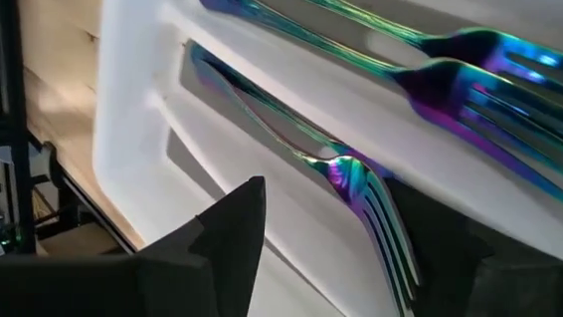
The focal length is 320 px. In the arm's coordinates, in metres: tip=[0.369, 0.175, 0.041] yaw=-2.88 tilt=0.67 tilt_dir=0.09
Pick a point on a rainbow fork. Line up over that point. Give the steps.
Rainbow fork: at (361, 192)
Spot straight below the gripper: (364, 166)
Error right in the image ≈ 0.000 m
Error up in the image ≈ -0.011 m
Image right, in the arm's axes = (cos(yaw), sin(yaw)) = (cos(-2.88), sin(-2.88)) = (-0.966, -0.259)
Image up, in the arm's axes = (-sin(yaw), cos(yaw)) = (0.259, -0.966)
Move = error right × image right + error up × image up = 0.000 × (-0.966, -0.259) + (-0.011) × (0.259, -0.966) = (-0.003, 0.011) m
New position = tip + move = (0.369, 0.175) + (-0.003, 0.011) = (0.366, 0.186) m
Length of the move = √((-0.003)² + 0.011²) = 0.011 m
Lined up before the move (within 0.02 m)? 0.011 < 0.02, so yes
